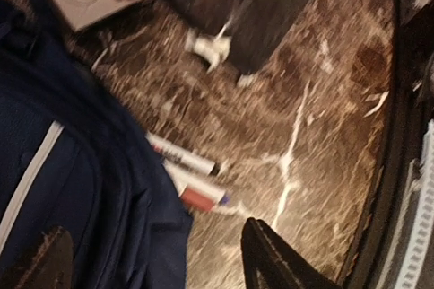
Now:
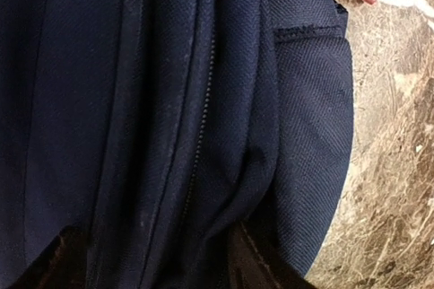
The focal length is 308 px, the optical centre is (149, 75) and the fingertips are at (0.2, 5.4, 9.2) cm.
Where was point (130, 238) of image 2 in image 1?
out of view
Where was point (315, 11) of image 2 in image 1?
[171, 216]
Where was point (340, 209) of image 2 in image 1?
out of view
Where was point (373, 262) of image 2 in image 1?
out of view
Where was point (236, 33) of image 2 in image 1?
[135, 225]
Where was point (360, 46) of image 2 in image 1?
[201, 233]
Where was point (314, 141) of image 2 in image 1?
[164, 270]
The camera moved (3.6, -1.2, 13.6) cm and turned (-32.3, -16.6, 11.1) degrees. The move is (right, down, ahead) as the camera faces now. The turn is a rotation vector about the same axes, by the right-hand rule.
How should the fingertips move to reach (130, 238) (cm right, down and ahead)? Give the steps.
Match in image 1: out of view, so can't triangulate
Depth by eye ~ 8.7 cm
Right of the camera ~ -0.6 cm
Down from the camera ~ 5.1 cm
From the fingertips = (right, down, depth) - fingertips = (-0.6, 5.1, 8.7) - (0.2, 5.4, 9.2) = (-0.8, -0.3, -0.5) cm
Is that point where the fingertips would close? yes
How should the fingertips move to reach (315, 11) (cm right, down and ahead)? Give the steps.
Match in image 1: (171, 216)
Lens distortion: too large to triangulate
Depth by eye ~ 9.0 cm
Right of the camera ~ 5.4 cm
Down from the camera ~ -2.1 cm
From the fingertips = (right, down, depth) - fingertips = (5.4, -2.1, 9.0) - (0.2, 5.4, 9.2) = (5.2, -7.5, -0.2) cm
Is that point where the fingertips would close? no
